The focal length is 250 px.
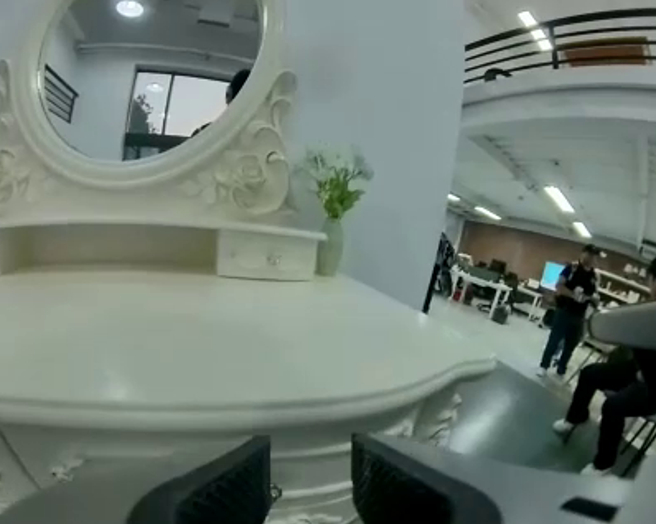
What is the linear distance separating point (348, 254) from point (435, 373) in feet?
1.51

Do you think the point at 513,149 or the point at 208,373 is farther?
the point at 513,149

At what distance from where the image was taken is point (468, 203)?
14.951 ft

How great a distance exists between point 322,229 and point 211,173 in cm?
24.4

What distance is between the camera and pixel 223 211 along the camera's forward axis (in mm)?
458

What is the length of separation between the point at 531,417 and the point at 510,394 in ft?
0.98

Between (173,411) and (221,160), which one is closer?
(173,411)

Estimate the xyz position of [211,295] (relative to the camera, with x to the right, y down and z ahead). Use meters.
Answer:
(-0.149, 0.040, 0.295)

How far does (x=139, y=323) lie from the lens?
0.619ft

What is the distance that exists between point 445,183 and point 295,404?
85.2 centimetres

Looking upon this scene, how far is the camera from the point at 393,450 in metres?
0.07

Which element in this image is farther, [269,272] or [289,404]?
[269,272]

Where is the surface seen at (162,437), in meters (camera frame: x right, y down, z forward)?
(-0.092, 0.093, 0.096)

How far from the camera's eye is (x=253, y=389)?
136mm

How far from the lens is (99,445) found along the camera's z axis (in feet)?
0.27

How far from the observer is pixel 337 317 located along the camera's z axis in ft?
0.99

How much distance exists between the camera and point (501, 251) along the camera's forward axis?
189.55 inches

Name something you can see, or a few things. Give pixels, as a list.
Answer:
- oval mirror (154, 45)
